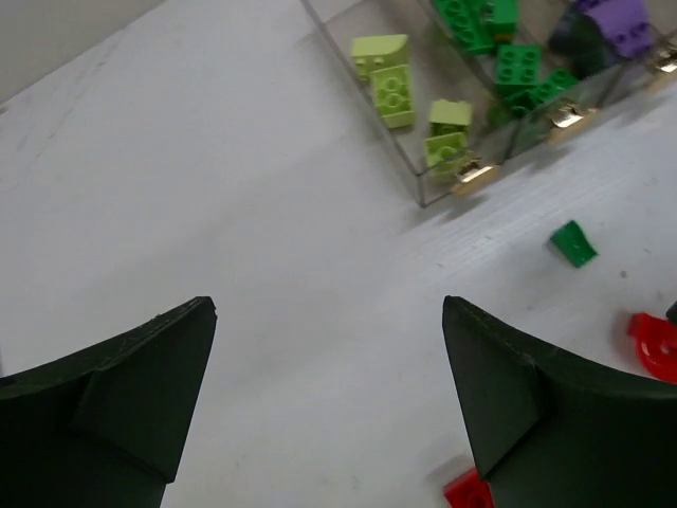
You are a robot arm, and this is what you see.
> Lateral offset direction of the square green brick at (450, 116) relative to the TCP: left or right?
Right
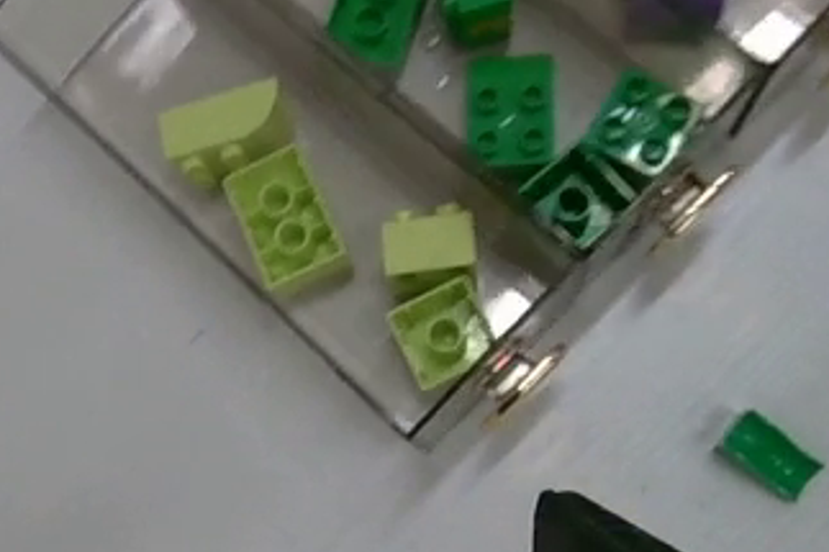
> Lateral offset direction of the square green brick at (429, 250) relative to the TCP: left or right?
Right
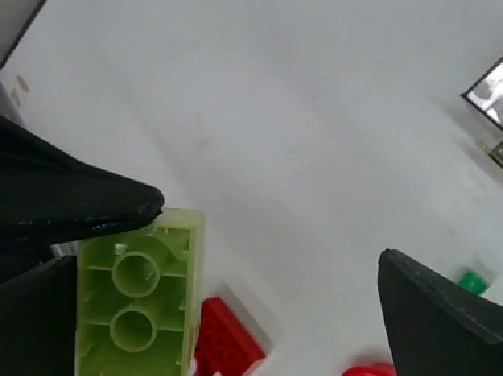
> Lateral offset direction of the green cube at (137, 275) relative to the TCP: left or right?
Left
